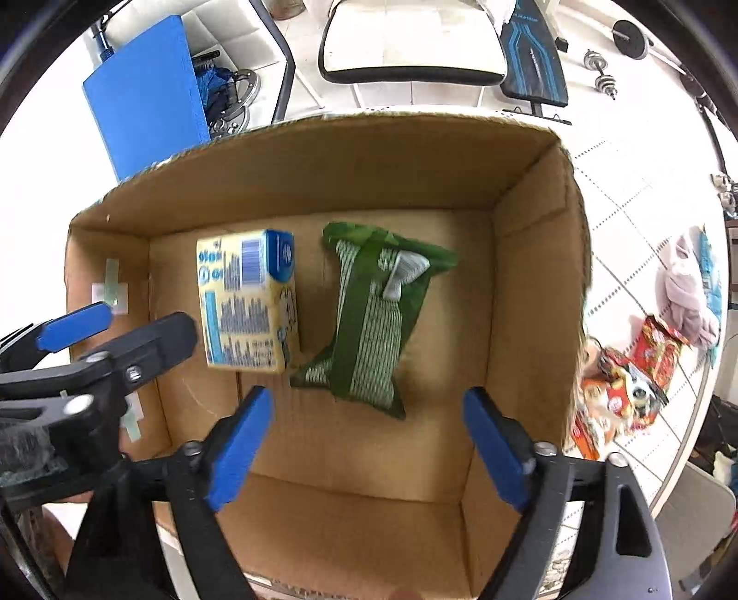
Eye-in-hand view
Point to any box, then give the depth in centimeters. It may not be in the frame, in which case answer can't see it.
535,258, 11.0cm
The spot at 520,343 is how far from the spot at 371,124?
12.1cm
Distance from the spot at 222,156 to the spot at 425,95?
104.6cm
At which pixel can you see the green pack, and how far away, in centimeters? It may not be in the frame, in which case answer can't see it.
373,318, 15.0cm
